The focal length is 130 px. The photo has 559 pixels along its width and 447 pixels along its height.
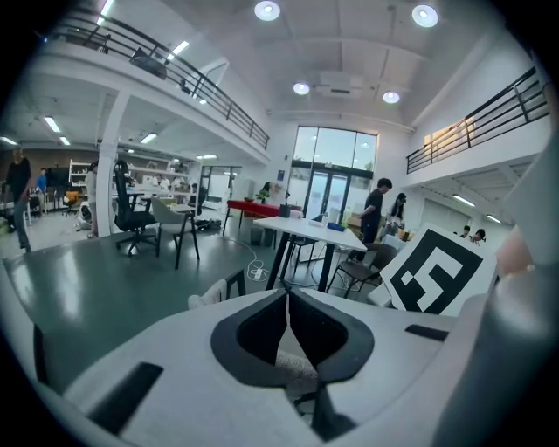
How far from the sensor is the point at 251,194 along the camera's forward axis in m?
5.746

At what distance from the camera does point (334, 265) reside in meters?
2.247

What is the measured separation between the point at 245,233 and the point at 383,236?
3.060m

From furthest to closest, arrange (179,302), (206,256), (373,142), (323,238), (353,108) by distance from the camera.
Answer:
(373,142) > (353,108) > (206,256) > (179,302) > (323,238)

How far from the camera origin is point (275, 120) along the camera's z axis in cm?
515.1

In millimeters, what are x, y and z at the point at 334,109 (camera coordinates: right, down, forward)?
(1959, -4326, 3912)

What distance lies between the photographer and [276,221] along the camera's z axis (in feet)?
3.190

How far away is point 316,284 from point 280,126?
6.271 m

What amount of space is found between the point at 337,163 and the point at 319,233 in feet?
17.019

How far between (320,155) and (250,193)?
339.1 centimetres

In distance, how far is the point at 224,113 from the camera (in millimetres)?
2947

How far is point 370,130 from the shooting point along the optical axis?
4.132 m

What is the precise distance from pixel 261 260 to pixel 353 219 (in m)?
3.158

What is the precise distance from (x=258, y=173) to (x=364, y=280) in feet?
18.961

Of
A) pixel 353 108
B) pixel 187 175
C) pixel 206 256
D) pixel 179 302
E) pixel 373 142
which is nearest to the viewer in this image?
pixel 179 302

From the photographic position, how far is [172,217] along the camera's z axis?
3.654 ft

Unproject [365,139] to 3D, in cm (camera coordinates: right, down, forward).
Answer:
(339.4, -347.9, 440.5)

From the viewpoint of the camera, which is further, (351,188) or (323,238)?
(351,188)

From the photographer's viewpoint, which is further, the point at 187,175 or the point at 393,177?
the point at 393,177

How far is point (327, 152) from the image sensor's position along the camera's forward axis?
4940mm

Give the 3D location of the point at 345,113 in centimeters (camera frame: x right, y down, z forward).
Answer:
(234.0, -413.1, 386.8)

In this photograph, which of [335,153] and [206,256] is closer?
[206,256]

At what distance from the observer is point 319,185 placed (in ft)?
17.355
